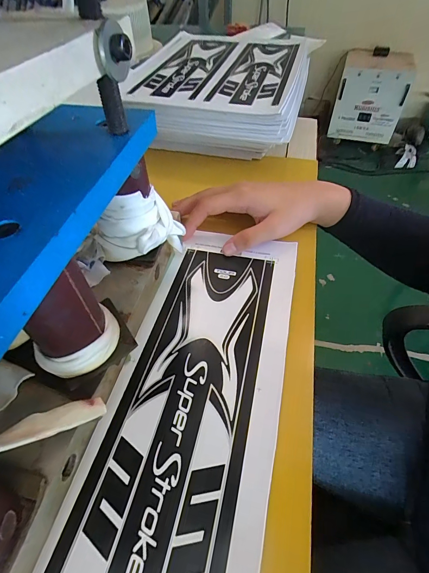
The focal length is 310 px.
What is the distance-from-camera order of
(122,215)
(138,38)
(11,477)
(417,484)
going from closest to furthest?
(11,477), (122,215), (417,484), (138,38)

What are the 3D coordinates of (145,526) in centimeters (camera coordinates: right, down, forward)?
(-4.0, 14.0, 18.1)

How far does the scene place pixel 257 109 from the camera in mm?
377

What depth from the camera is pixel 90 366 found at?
0.619 ft

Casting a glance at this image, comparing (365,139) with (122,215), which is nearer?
(122,215)

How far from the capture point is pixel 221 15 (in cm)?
157.9

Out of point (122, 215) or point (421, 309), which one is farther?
point (421, 309)

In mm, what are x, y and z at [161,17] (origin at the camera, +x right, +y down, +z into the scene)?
(-254, -1289, 1482)

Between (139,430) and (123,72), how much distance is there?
213mm

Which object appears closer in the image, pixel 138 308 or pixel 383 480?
pixel 138 308

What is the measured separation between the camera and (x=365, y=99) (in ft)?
6.204

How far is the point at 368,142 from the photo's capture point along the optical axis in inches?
79.75

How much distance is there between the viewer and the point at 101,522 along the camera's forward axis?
182mm

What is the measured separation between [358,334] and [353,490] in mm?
826

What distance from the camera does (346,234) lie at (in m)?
0.360

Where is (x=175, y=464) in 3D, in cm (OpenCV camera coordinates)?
(-2.5, 11.5, 20.0)

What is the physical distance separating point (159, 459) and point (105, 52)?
226 mm

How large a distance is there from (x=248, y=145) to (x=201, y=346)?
0.297m

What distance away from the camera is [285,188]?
12.78 inches

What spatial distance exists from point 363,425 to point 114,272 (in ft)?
1.207

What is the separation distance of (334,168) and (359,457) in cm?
188.8

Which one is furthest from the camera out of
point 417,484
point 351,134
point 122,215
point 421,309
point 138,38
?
point 351,134

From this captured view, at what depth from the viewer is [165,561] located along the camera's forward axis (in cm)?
17.1
